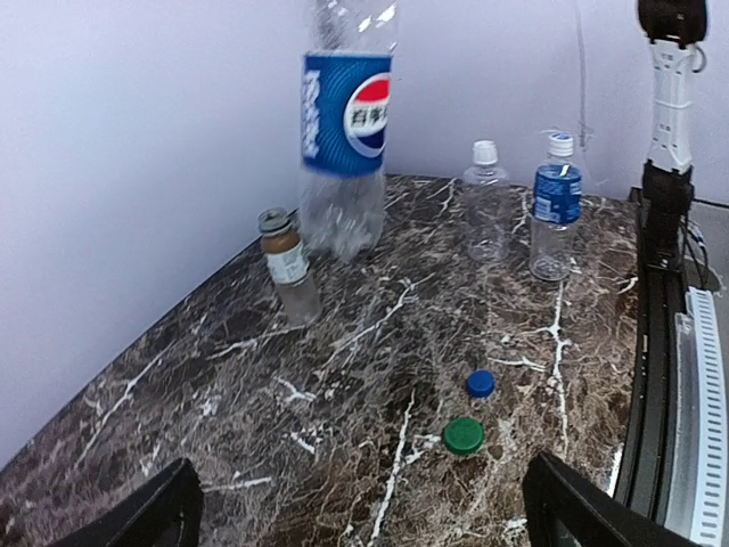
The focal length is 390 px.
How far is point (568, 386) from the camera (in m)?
0.377
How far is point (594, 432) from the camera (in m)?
0.324
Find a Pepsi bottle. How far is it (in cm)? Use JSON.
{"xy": [345, 86], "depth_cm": 20.6}
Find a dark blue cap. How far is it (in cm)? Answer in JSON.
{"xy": [482, 382], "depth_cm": 40.1}
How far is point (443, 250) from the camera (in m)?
0.638
